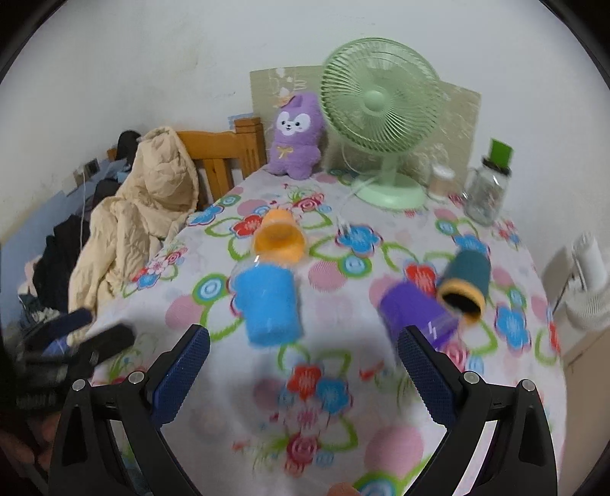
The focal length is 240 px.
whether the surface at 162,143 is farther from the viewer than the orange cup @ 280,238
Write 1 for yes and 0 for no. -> 1
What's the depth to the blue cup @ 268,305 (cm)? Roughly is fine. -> 22 cm
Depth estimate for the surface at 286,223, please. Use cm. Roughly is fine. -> 29 cm
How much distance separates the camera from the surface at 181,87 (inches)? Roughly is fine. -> 22 in
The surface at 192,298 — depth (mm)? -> 291 mm
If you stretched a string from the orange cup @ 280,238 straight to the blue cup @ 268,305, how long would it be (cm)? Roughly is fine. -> 15 cm
